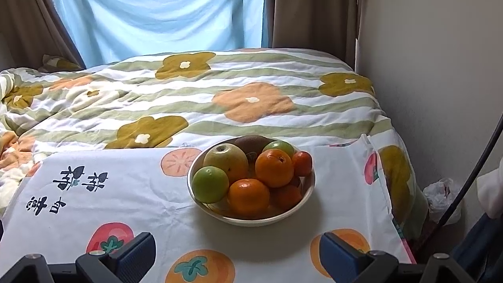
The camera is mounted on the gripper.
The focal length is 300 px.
Operator: I need the plastic bag @ (441, 194) at the kiwi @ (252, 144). Do I move it left or right in the picture?
Robot: Left.
Operator: Based on the photo, is the green apple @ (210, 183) too wide to grip with fingers that open to 3 inches? True or false?
Robot: False.
Operator: versus the plastic bag @ (441, 194), is the kiwi farther or closer in camera depth?
Robot: Closer.
Operator: From what you can see on screen, is the plastic bag @ (441, 194) up or down from the kiwi?
Robot: Down.
Operator: With the gripper fingers opening to 4 inches, is the tangerine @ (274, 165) too wide to fit between them? True or false?
Robot: False.
Operator: Across the image, toward the tangerine, which way does the plastic bag @ (441, 194) need to go? Left or right?
Robot: Left.
Operator: To move the kiwi @ (252, 144) onto the spot where the green apple @ (210, 183) is, which way and how far in camera left/right, up/down and forward/back? No need to be exact.
Robot: 2 inches to the left, 2 inches down, 4 inches back.
Operator: Looking at the tangerine, would the plastic bag @ (441, 194) have to come closer to the camera or go farther from it to end up there?
Robot: Closer.
